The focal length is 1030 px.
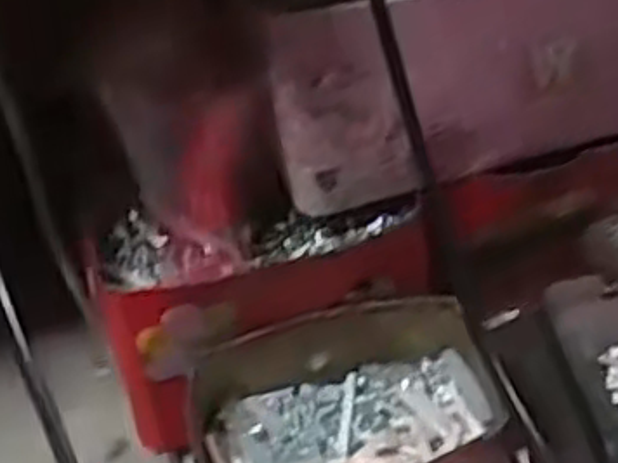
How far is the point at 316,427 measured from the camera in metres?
0.41

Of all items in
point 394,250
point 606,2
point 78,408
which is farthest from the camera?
point 78,408

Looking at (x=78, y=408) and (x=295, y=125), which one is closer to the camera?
(x=295, y=125)

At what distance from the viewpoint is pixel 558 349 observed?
0.44 m

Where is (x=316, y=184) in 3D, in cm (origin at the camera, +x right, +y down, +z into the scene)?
(0.3, -1.8, 39.7)

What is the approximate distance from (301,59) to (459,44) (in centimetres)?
5.8

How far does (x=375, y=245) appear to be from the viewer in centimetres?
40.8

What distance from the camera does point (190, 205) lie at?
0.41 m

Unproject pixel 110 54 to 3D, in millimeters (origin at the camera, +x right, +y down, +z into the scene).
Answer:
(-83, -75, 443)

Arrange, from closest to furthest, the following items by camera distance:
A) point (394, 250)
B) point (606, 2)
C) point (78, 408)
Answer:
point (606, 2), point (394, 250), point (78, 408)

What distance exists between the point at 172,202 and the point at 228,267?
3.4 centimetres

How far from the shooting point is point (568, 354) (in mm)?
429

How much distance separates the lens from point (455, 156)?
40.0 cm

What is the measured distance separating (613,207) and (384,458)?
0.494ft

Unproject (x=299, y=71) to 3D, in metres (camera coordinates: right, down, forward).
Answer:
(-0.003, -0.057, 0.372)

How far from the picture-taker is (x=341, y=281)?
0.41 metres

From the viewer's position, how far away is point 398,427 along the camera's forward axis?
40.2cm

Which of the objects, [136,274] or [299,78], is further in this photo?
[136,274]

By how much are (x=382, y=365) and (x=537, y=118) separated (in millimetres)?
120

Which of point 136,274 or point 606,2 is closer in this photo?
point 606,2

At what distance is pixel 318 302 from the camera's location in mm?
410

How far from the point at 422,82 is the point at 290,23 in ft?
0.17

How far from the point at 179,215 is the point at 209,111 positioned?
4.3 cm
